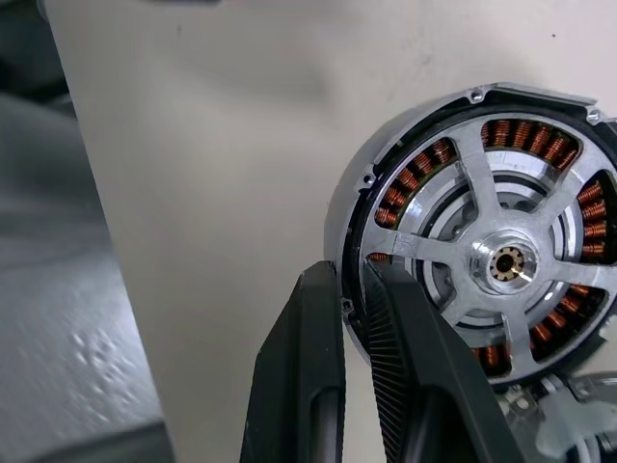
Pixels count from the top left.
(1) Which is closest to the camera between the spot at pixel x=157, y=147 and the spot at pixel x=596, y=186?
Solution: The spot at pixel x=596, y=186
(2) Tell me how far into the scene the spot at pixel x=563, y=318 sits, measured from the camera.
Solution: About 3.9 inches
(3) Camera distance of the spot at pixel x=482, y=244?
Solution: About 3.5 inches
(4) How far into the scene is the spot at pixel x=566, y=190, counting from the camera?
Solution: About 3.6 inches
